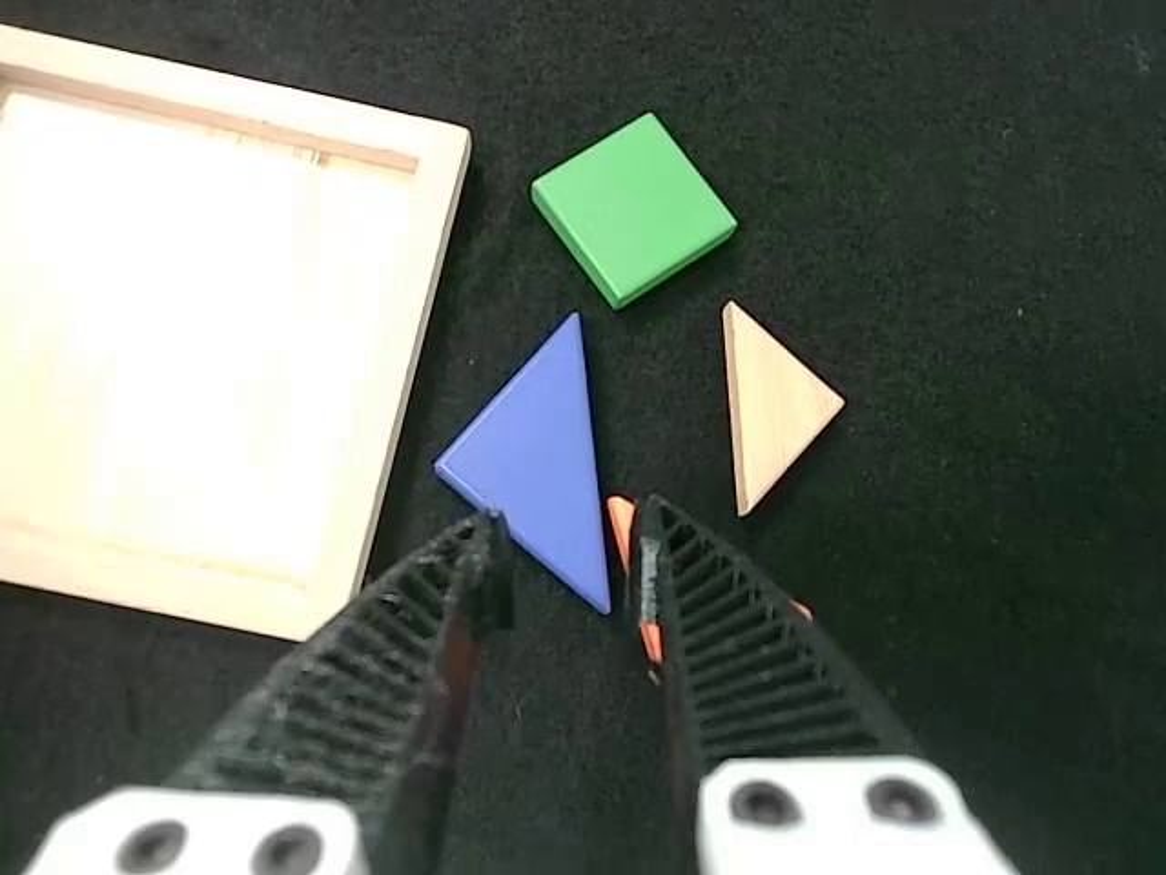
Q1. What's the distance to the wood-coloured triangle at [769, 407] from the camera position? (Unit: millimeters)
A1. 186 mm.

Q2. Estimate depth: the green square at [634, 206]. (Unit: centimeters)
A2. 19.2 cm.

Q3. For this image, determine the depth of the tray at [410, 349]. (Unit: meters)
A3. 0.185 m.

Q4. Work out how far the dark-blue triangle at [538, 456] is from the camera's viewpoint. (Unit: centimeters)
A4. 17.7 cm.

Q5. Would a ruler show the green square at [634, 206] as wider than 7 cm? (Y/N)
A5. N.

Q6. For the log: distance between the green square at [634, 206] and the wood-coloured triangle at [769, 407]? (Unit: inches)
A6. 2.2 in.

